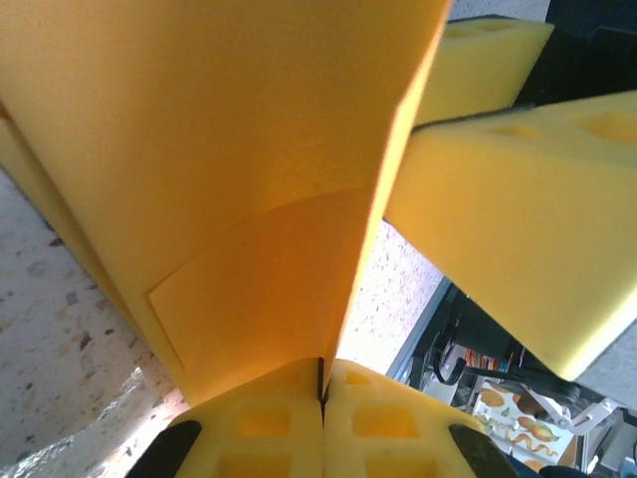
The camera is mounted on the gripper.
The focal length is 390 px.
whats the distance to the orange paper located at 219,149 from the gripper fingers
0.061 metres from the fingertips.
